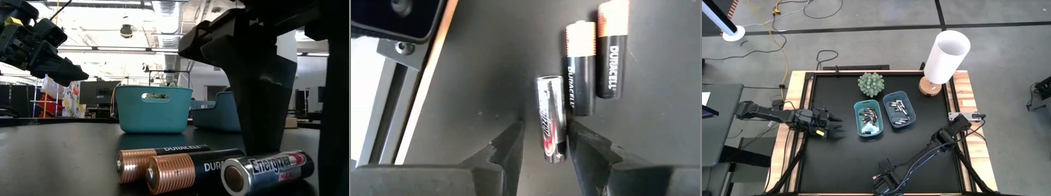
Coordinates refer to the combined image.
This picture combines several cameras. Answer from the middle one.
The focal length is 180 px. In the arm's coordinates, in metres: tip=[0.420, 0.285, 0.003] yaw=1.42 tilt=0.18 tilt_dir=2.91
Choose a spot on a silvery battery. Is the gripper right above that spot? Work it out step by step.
Silvery battery: pixel (550, 128)
Spot straight below the gripper: (543, 128)
Offset right in the image ≈ 0.004 m
Offset up in the image ≈ 0.004 m
Image right, in the arm's axes = (cos(yaw), sin(yaw)) = (cos(1.42), sin(1.42)) = (0.150, 0.989)
Image up, in the arm's axes = (-sin(yaw), cos(yaw)) = (-0.989, 0.150)
Move = offset right · image right + offset up · image up = 0.004 · (0.150, 0.989) + 0.004 · (-0.989, 0.150) = (-0.003, 0.005) m
Goal = tip + move = (0.420, 0.285) + (-0.003, 0.005) = (0.417, 0.290) m
Length of the move = √((-0.003)² + 0.005²) = 0.006 m
Lined up (within 0.02 m)? 0.006 < 0.02, so yes
